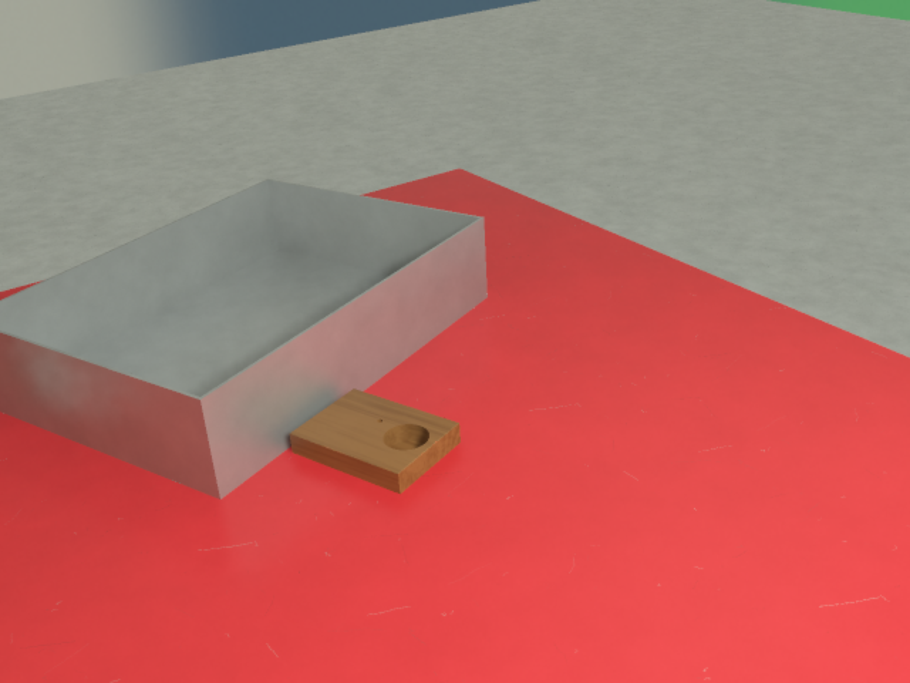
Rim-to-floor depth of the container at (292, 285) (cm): 8.4
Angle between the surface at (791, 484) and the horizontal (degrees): 0
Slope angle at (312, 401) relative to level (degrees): 90
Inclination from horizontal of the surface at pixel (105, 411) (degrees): 90
